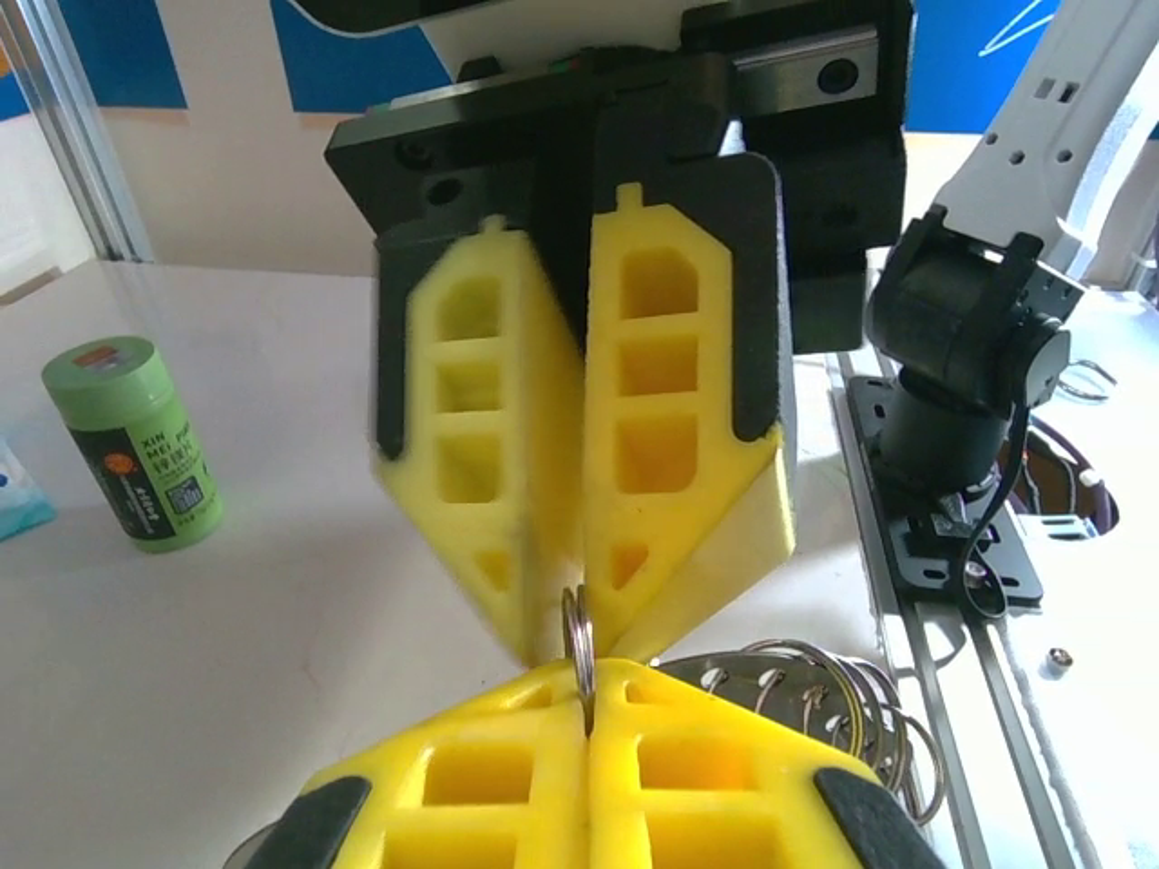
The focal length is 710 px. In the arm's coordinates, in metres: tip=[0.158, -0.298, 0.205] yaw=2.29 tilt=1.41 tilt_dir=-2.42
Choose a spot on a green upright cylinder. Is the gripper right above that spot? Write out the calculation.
Green upright cylinder: at (136, 444)
Going straight down, the gripper lands at: (592, 698)
Error right in the picture ≈ -0.221 m
Error up in the picture ≈ 0.220 m
Picture right, in the arm's axes = (cos(yaw), sin(yaw)) = (cos(2.29), sin(2.29)) = (-0.659, 0.752)
Picture up, in the arm's axes = (-sin(yaw), cos(yaw)) = (-0.752, -0.659)
Move = error right × picture right + error up × picture up = -0.221 × (-0.659, 0.752) + 0.220 × (-0.752, -0.659) = (-0.020, -0.311) m
Target = tip + move = (0.158, -0.298) + (-0.020, -0.311) = (0.138, -0.609) m
Length of the move = √((-0.020)² + (-0.311)²) = 0.312 m
Lined up (within 0.02 m)? 0.312 ≥ 0.02, so no
